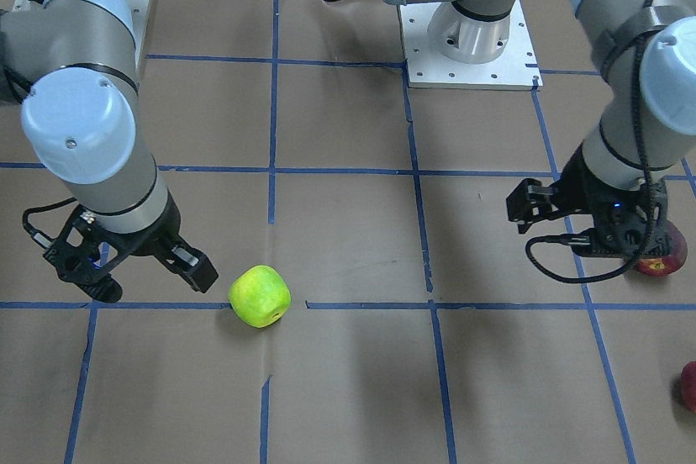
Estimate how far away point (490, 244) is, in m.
0.925
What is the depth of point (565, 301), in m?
0.875
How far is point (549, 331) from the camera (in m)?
0.857
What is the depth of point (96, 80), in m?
0.439
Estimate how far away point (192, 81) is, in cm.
105.6
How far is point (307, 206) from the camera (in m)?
0.942
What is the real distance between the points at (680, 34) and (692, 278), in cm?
62.3
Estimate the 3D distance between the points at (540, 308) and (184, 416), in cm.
53.0
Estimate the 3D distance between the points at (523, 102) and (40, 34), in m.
0.852
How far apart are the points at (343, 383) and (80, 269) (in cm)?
40.3
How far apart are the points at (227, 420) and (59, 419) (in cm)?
21.8
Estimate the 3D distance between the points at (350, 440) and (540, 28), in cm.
87.9
